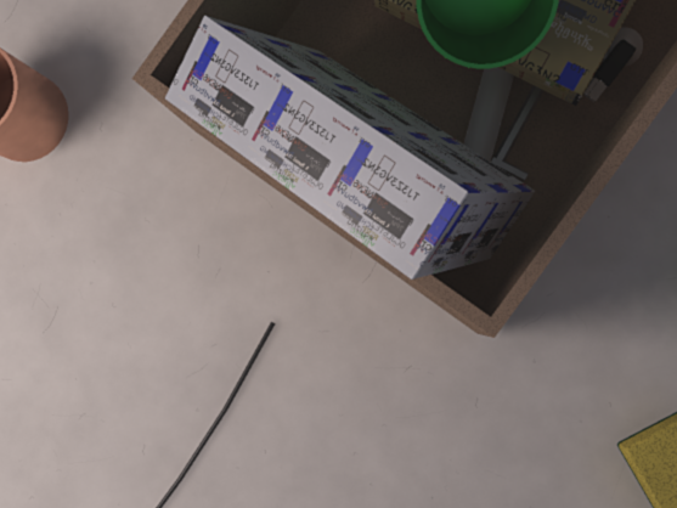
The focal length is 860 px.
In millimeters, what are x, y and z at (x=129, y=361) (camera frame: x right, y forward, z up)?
(-183, 745, -94)

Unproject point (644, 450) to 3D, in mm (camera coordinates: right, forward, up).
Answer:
(236, 668, -151)

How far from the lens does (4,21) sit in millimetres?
780

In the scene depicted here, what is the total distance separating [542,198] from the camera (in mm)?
719

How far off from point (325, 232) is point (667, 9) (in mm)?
340

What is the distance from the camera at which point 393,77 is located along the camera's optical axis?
0.739 m

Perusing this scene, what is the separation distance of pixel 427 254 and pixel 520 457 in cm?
27.9

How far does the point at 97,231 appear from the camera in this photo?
0.756 meters

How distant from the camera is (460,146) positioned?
642 mm

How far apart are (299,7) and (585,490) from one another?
47.2cm

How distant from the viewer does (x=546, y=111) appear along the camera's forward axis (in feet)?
2.375

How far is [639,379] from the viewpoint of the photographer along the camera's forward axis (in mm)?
703

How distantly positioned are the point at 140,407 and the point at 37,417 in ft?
0.311

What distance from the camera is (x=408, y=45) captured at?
2.426 feet

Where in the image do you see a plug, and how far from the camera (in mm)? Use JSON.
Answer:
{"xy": [609, 69], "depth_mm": 683}
